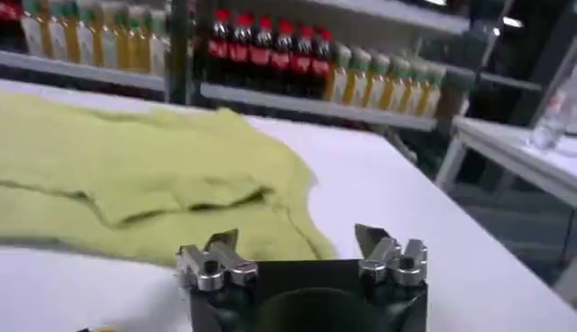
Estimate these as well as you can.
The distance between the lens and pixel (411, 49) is 137.7 cm.
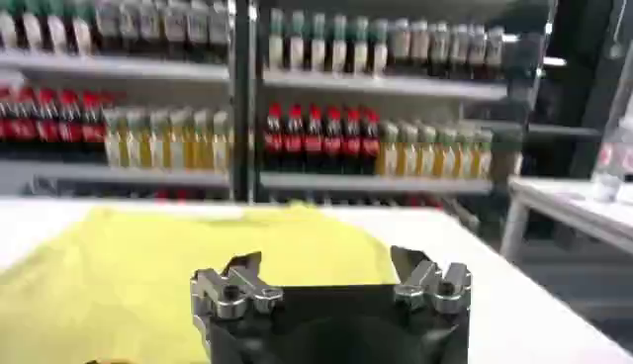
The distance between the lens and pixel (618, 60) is 184.9 cm.
